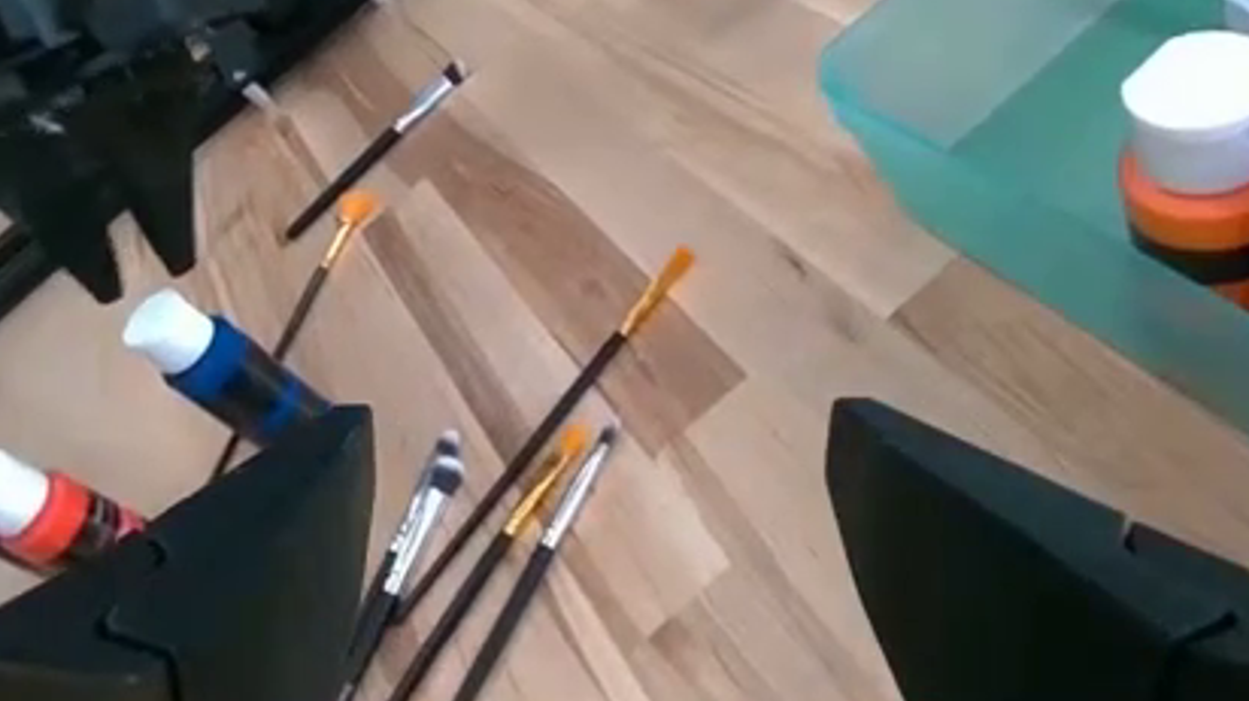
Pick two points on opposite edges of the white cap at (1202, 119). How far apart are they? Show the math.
Real size ~ 3.2 cm
Edges: (1202, 34), (1202, 192)
Apparent size = 192 - 34 = 158 px
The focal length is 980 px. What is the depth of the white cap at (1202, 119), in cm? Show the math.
Depth = focal length * real size / apparent size = 980 * 3.2 / 158 = 19.8 cm
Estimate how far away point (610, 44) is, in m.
0.496
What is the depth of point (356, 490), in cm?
9.5
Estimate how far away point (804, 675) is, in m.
0.264
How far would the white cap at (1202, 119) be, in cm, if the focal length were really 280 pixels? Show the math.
Depth = focal length * real size / apparent size = 280 * 3.2 / 158 = 5.7 cm
